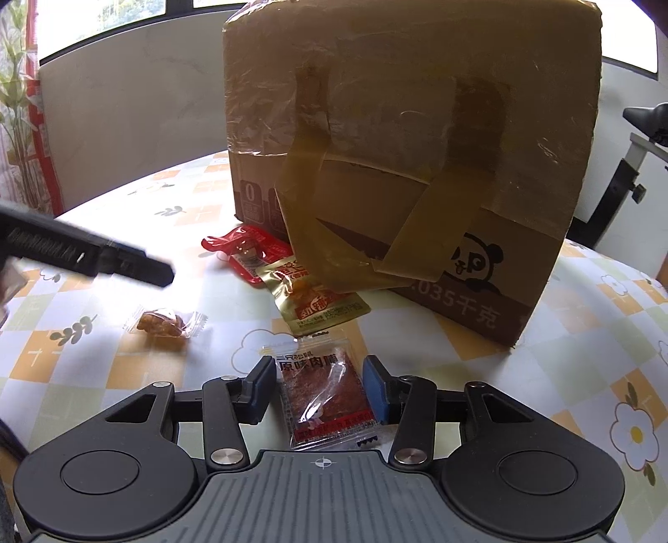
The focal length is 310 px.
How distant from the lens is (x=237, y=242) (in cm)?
27.3

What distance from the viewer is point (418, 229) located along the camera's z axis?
0.533 feet

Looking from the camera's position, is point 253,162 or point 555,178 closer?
point 555,178

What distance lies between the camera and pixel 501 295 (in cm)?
17.0

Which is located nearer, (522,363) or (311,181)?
(522,363)

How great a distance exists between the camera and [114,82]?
766 mm

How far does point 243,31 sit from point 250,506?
0.289 metres

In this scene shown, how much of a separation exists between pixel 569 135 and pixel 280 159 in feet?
0.660

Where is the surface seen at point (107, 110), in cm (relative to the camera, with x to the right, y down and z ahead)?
(-80.0, -67.7, 81.7)

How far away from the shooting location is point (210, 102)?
3.096 feet

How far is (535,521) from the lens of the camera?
0.033 metres

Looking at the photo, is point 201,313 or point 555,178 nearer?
point 555,178

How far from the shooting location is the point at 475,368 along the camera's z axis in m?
0.173

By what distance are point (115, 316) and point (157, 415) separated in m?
0.182

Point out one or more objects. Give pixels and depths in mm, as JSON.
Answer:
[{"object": "bench", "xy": [564, 376], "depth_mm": 161}, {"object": "small twist-wrapped sweet", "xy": [163, 324], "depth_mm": 186}]

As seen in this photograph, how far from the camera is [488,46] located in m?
0.101

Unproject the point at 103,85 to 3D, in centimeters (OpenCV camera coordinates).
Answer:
(-80.6, -76.5, 75.1)

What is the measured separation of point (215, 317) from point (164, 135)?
1.088 meters
